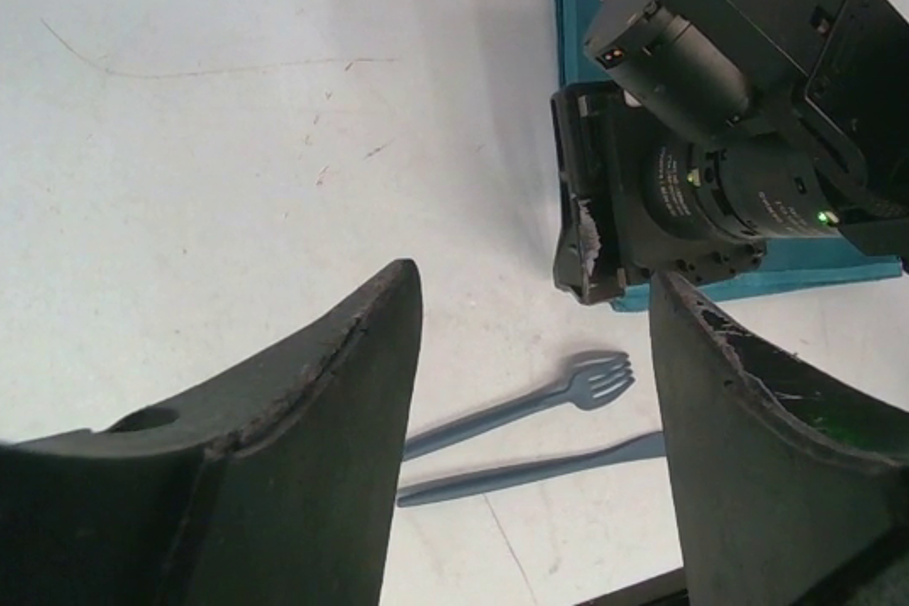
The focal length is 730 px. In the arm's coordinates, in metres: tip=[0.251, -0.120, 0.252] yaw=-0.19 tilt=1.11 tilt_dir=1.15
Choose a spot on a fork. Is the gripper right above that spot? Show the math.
Fork: at (601, 372)
Where the gripper would land: (337, 317)
Offset right in the picture ≈ 0.152 m
Offset up in the picture ≈ -0.032 m
Picture right, in the arm's axes = (cos(yaw), sin(yaw)) = (cos(-0.19), sin(-0.19)) = (0.982, -0.189)
Picture up, in the arm's axes = (-sin(yaw), cos(yaw)) = (0.189, 0.982)
Move = offset right · picture right + offset up · picture up = 0.152 · (0.982, -0.189) + (-0.032) · (0.189, 0.982) = (0.143, -0.060) m
Goal = tip + move = (0.251, -0.120) + (0.143, -0.060) = (0.394, -0.180) m
Length of the move = √(0.143² + (-0.060)²) = 0.155 m
Lined up (within 0.02 m)? 0.155 ≥ 0.02, so no
